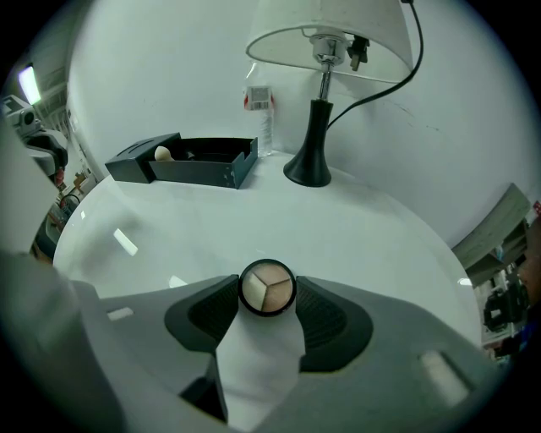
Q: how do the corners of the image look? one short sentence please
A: the corners are dark, like the view through a fisheye lens.
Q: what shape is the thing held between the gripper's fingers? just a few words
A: round, like a disc
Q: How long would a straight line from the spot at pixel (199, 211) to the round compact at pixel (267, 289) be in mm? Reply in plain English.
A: Around 149 mm.
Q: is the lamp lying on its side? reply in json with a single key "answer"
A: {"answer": "no"}
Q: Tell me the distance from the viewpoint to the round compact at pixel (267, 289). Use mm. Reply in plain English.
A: The depth is 98 mm.
